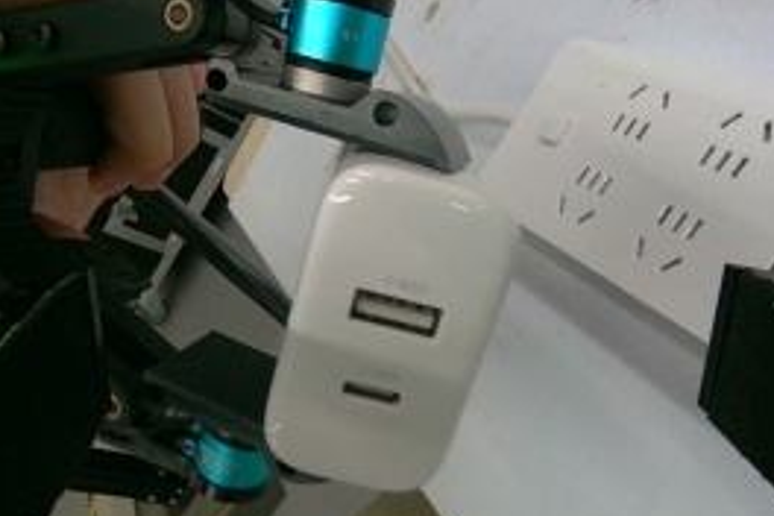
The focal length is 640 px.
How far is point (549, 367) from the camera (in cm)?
27.6
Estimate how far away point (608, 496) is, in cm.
23.9
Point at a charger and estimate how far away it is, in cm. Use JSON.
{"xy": [394, 326], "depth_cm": 7.2}
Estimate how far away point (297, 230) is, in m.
0.481
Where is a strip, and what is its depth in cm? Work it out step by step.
Position in the image: (743, 180)
Edges: (700, 338), (758, 92)
Span in the image = sqrt((758 - 700)**2 + (338 - 92)**2) = 253 px
Real span ~ 8.9 cm
Depth = focal length * real span / span in the image = 640 * 8.9 / 253 = 22.5 cm
